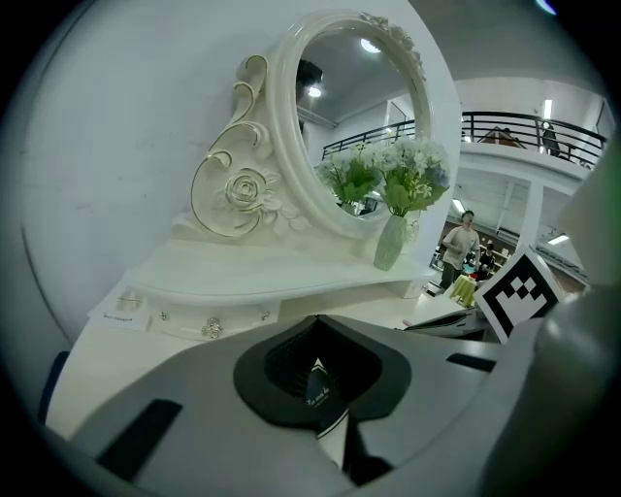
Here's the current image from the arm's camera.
Looking at this photo, is the spot at pixel (x=406, y=124) or the spot at pixel (x=204, y=186) farther from where the picture was taken? Reply in plain English.
Answer: Looks like the spot at pixel (x=406, y=124).
Find the depth of the spot at pixel (x=277, y=188). Roughly is fine. Reply in plain English.
Answer: Roughly 0.24 m.
Does the spot at pixel (x=280, y=179) lie farther from the camera than the spot at pixel (x=307, y=218)? Return a boolean.
Answer: False
Given the spot at pixel (x=294, y=122) and the spot at pixel (x=348, y=234), return the one closer to the camera. Reply in plain English.
Answer: The spot at pixel (x=294, y=122) is closer to the camera.
I'm wondering how far the spot at pixel (x=348, y=234) is from the spot at pixel (x=294, y=122). Roughly is fine. Reply in plain English.
Answer: It's about 0.25 m.
